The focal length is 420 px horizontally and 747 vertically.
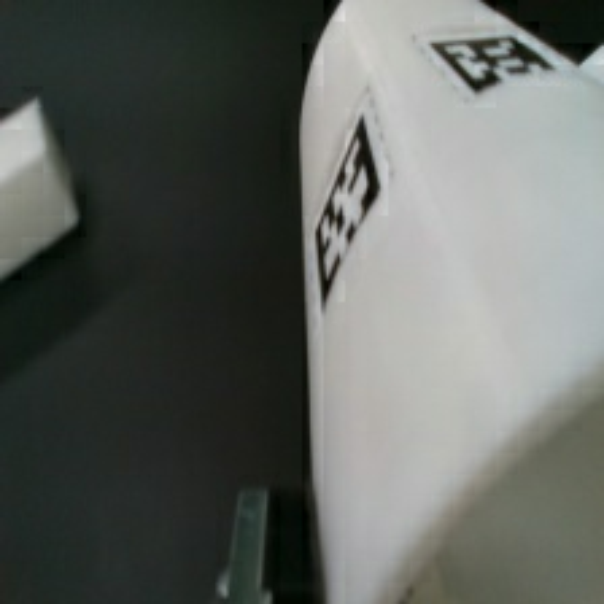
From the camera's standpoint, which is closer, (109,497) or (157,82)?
(109,497)

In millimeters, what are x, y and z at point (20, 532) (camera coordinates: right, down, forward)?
(-114, 53, 170)

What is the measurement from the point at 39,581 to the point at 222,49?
6.64 inches

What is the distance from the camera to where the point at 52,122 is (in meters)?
0.230

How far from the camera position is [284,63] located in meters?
0.235

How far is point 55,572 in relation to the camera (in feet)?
0.540

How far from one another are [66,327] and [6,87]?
10.5 centimetres

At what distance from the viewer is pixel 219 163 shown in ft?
0.712

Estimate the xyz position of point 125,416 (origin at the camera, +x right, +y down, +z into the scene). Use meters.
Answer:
(-0.077, 0.029, 0.181)

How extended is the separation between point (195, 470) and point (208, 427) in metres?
0.011

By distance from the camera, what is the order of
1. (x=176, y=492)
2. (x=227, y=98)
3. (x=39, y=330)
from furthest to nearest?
(x=227, y=98) → (x=39, y=330) → (x=176, y=492)

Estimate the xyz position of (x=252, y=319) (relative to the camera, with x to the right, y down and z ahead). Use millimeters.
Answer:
(-24, 6, 190)

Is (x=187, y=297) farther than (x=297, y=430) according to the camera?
Yes

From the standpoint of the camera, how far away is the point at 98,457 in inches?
6.95

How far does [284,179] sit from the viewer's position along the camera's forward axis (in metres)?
0.212

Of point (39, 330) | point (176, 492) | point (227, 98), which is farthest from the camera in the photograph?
point (227, 98)

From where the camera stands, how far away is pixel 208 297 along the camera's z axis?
7.67 inches

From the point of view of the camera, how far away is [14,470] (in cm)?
17.7

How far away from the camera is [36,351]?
0.630ft

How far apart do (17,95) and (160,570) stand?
17.8 centimetres

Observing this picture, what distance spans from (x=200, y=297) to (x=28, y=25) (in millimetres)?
160
